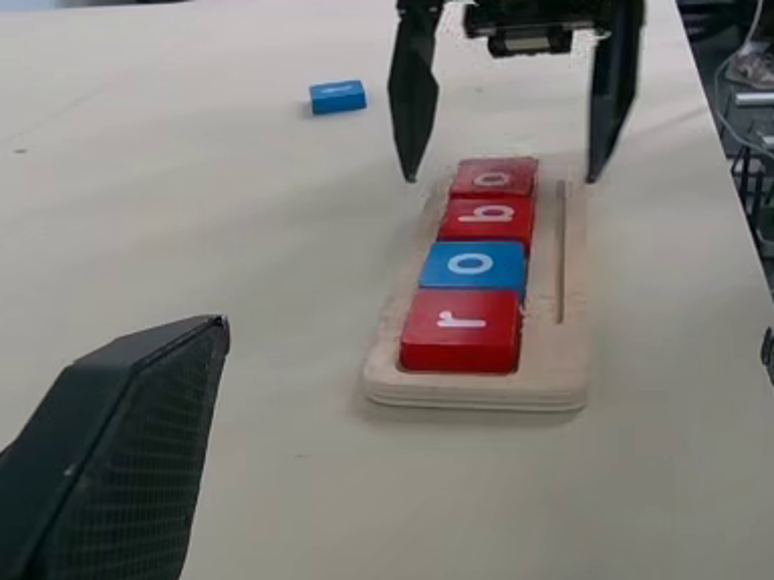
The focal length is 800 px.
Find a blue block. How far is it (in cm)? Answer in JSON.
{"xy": [490, 264], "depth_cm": 25.0}
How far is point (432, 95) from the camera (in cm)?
33.4
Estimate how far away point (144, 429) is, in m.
0.07
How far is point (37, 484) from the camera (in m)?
0.06
